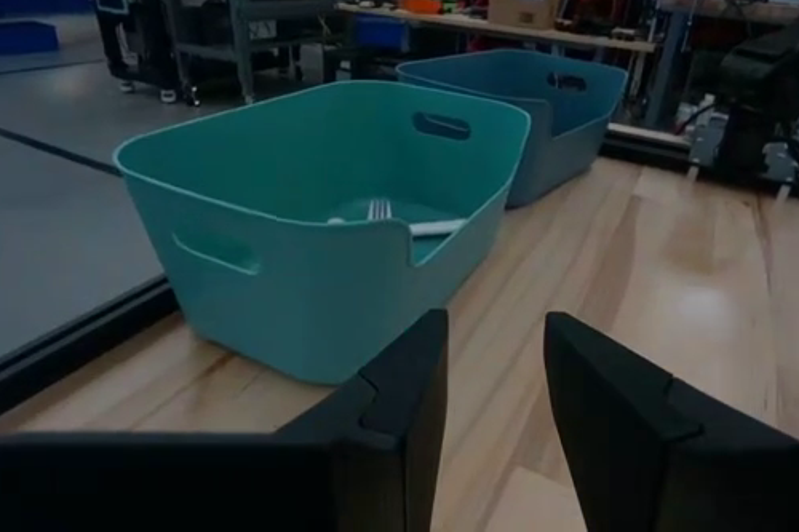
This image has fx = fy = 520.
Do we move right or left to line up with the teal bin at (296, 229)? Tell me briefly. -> For alignment with the teal bin at (296, 229), the direction of travel is left.
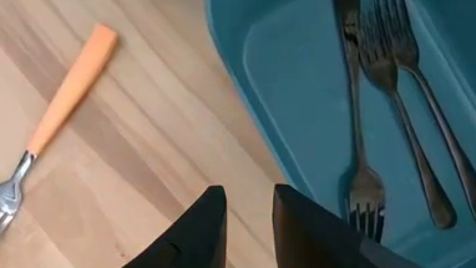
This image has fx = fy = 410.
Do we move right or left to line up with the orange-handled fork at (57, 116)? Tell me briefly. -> For alignment with the orange-handled fork at (57, 116), the direction of travel is left.
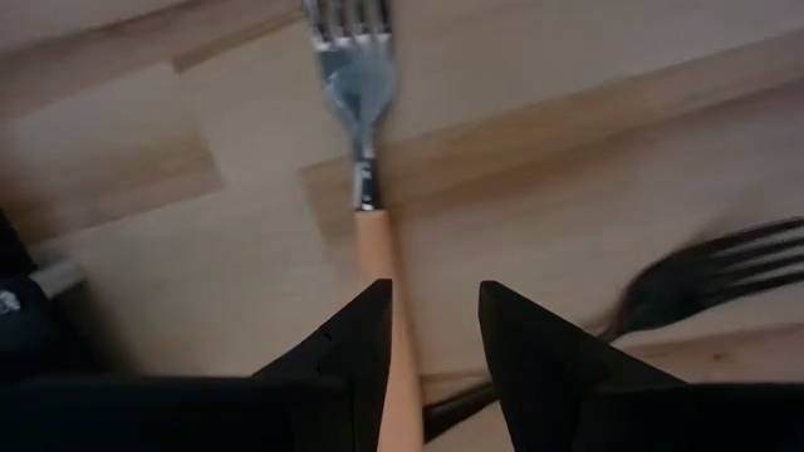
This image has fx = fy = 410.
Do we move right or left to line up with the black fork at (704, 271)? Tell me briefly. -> For alignment with the black fork at (704, 271), the direction of travel is right.
